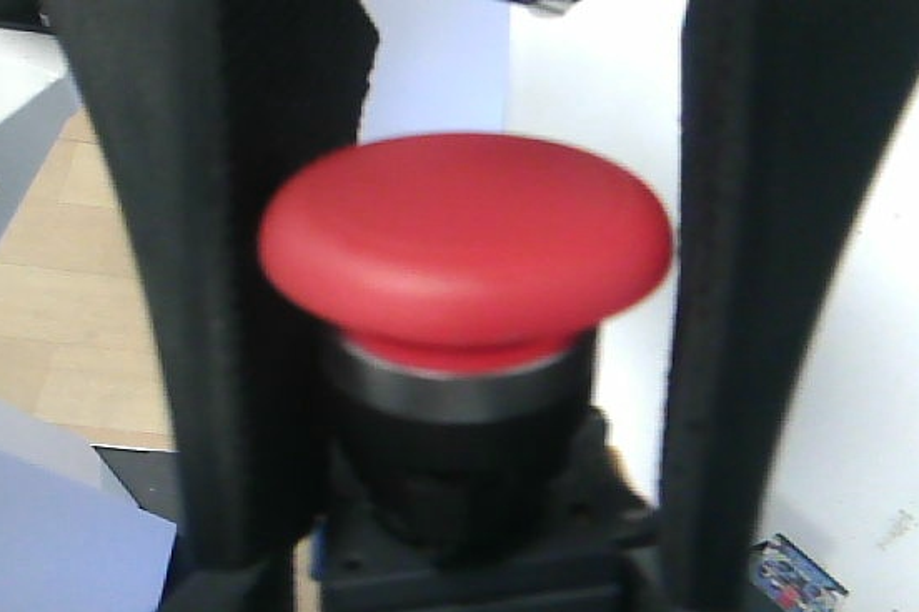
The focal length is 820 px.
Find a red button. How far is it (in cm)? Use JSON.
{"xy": [463, 253], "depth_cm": 6.6}
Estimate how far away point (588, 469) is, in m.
0.098
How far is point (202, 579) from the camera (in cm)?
9.2
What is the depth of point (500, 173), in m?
0.078
